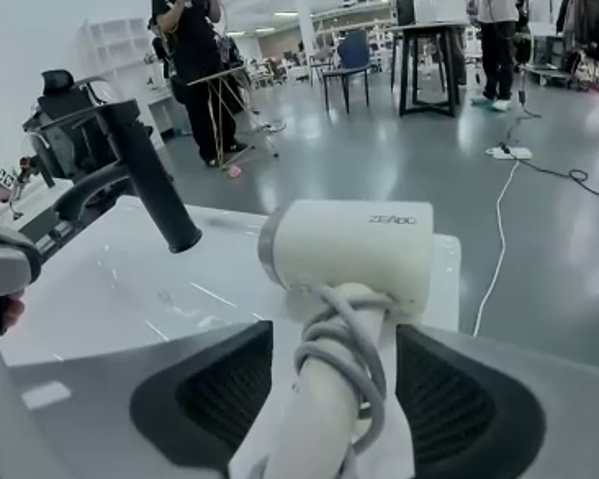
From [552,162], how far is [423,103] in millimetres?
1332

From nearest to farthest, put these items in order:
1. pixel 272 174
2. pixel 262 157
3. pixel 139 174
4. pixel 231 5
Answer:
pixel 139 174, pixel 272 174, pixel 262 157, pixel 231 5

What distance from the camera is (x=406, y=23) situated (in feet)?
6.515

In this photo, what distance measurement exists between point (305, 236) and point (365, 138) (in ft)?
5.538

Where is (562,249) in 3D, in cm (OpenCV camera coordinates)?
(87.6, 6.8, 57.1)

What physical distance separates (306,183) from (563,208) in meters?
1.242

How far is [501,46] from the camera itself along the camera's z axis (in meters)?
1.248

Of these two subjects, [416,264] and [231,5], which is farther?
[231,5]

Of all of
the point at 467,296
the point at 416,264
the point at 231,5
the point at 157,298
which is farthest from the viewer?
the point at 231,5

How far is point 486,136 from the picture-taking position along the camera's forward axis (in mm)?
1235

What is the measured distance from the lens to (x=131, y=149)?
0.213m

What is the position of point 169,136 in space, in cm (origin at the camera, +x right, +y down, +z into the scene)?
(-201.1, -149.4, 338.8)

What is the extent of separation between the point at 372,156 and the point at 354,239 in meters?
1.410

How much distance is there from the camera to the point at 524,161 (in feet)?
3.126

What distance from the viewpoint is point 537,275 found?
21.84 inches

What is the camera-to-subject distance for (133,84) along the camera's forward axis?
8.870ft

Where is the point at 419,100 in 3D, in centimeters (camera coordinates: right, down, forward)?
(112.7, -131.2, 193.5)

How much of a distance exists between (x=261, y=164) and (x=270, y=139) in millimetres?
516

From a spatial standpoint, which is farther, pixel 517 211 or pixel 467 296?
pixel 517 211

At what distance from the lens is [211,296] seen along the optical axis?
24.5 cm

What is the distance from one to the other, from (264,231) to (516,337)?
68.9 centimetres

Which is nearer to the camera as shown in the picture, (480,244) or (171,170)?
(480,244)

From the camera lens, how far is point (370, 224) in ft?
0.451
